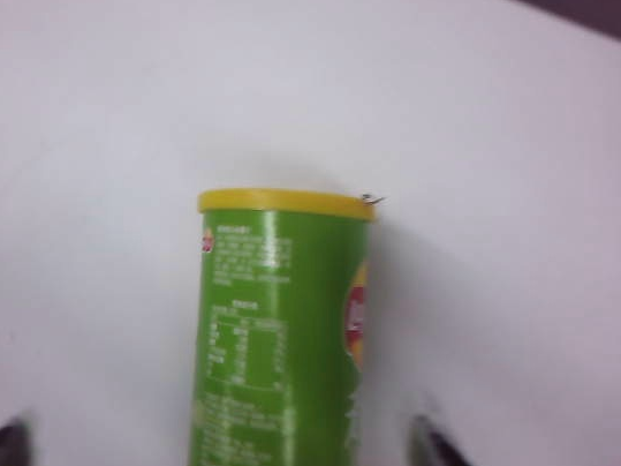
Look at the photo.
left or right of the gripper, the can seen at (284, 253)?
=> right
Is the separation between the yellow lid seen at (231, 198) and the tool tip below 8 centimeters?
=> nope
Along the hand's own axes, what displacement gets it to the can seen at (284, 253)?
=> 1.6 centimeters right / 2.2 centimeters down / 8.8 centimeters forward
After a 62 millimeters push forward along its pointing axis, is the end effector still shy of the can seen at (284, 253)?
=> yep
